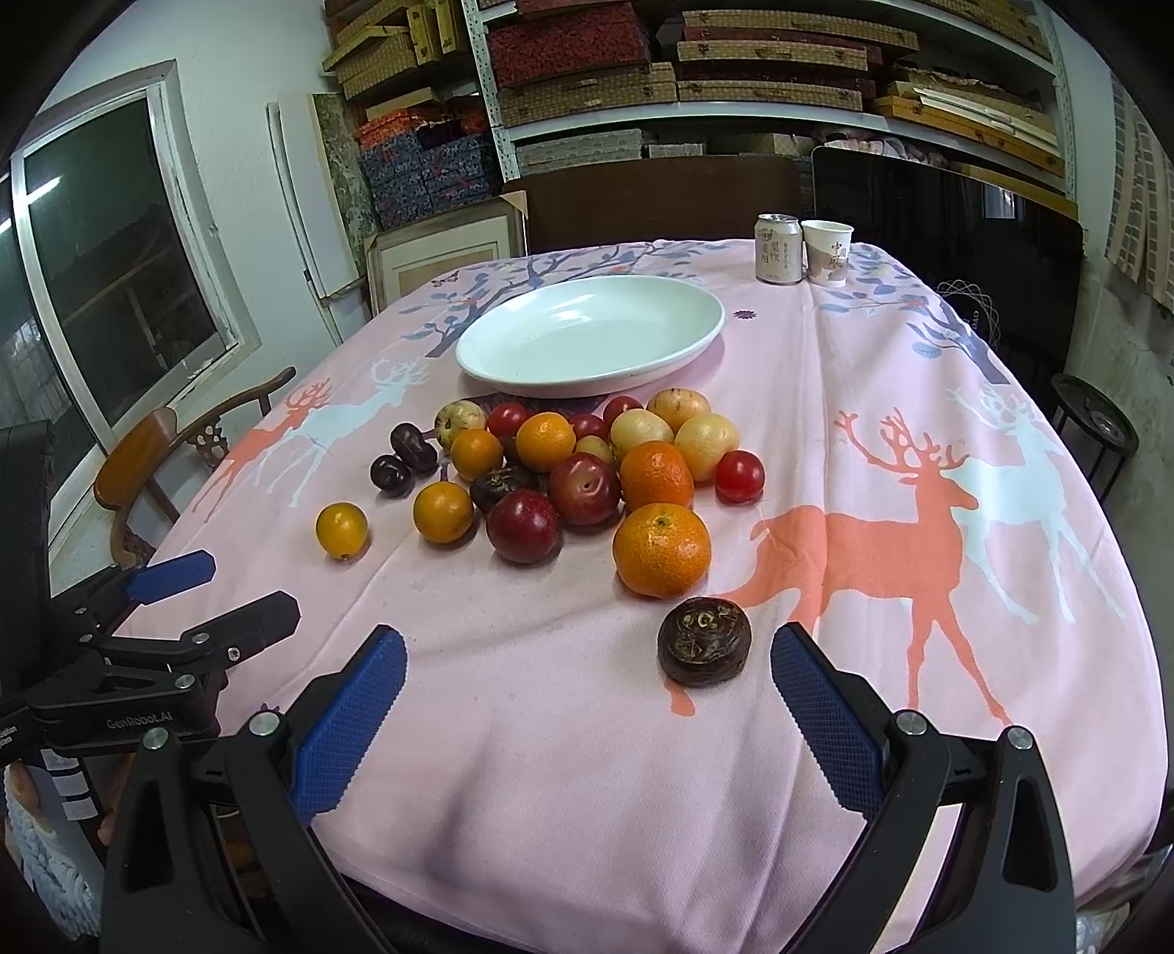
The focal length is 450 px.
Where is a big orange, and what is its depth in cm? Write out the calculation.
Location: (662, 551)
Opposite edges: (613, 551), (711, 551)
Apparent size = 711 - 613 = 98 px
Real size ≈ 4.6 cm
Depth = focal length × real size / apparent size = 450 × 4.6 / 98 = 21.1 cm
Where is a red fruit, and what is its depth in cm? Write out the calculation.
Location: (523, 528)
Opposite edges: (502, 499), (546, 556)
Apparent size = √((546 - 502)² + (556 - 499)²) = 72 px
Real size ≈ 3.8 cm
Depth = focal length × real size / apparent size = 450 × 3.8 / 72 = 23.8 cm
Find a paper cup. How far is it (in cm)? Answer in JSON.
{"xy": [829, 240], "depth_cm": 44.3}
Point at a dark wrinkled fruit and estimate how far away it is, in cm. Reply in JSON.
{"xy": [703, 643], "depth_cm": 17.6}
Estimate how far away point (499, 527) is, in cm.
23.4
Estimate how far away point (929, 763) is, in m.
0.05
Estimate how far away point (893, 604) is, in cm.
18.6
